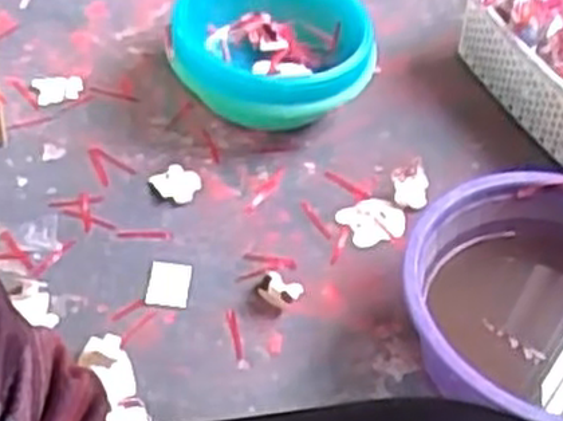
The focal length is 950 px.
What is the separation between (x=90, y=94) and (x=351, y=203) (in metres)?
0.343

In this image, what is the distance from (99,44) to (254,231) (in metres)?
0.356

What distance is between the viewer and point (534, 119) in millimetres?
1124

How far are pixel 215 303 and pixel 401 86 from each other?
408 millimetres

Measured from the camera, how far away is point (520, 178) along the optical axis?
95.2cm

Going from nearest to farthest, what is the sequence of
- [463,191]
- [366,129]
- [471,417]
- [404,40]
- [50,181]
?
[471,417]
[463,191]
[50,181]
[366,129]
[404,40]

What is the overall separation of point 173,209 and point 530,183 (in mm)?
371

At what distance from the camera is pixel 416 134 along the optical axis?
3.813ft

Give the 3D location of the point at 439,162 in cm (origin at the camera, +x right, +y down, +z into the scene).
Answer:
(18.6, -5.6, 115.1)

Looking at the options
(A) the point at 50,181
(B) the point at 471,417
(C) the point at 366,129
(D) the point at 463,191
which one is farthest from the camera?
(C) the point at 366,129

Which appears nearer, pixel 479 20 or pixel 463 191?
pixel 463 191

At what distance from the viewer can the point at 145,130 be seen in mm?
1105

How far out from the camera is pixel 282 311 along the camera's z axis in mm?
960

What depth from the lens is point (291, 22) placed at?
1.158 m

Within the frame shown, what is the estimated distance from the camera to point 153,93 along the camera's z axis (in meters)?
1.121

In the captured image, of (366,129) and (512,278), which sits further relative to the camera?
(366,129)

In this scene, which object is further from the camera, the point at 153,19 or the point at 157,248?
the point at 153,19

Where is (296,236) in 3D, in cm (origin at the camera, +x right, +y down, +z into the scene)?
(1.6, 2.8, 102.9)

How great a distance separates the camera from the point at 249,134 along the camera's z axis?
1112mm

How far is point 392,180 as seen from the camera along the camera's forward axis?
1.062 metres

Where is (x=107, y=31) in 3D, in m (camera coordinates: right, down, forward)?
(-0.224, -0.230, 1.232)

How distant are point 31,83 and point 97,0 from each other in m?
0.174

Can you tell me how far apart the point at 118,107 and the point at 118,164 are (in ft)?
0.278
